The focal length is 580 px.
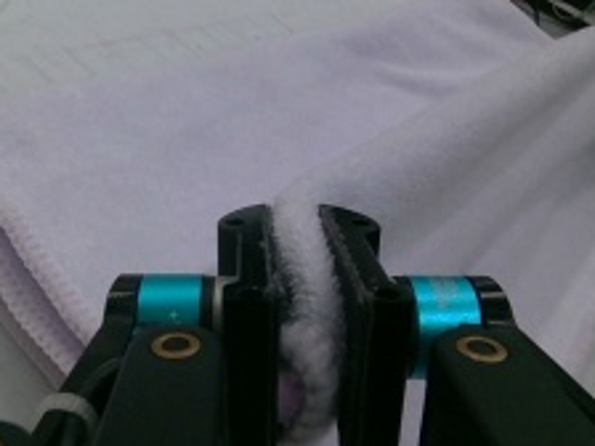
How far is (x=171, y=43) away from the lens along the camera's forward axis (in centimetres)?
27.4

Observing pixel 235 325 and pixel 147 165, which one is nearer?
pixel 235 325

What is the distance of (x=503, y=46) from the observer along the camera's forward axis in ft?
1.210

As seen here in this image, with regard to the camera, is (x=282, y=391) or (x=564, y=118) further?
(x=564, y=118)

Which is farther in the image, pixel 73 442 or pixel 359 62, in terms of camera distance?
pixel 359 62

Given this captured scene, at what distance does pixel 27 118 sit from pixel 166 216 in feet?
0.190

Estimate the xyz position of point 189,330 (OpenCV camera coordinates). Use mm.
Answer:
(-14, 14, 72)

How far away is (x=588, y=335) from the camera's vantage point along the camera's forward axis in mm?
222

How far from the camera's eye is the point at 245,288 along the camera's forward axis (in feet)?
0.262

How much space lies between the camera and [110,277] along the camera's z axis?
0.515 ft

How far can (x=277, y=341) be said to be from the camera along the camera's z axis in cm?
8.2

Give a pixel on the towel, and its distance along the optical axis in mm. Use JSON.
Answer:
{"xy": [205, 136], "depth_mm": 218}

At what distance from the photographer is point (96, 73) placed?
0.235 meters

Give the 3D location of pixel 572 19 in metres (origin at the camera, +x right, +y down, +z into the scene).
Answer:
(1.390, -1.038, 3.104)

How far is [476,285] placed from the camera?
8.6cm

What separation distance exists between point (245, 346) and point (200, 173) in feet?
0.432

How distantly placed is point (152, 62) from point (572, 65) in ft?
0.610

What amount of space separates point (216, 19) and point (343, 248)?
24.9cm
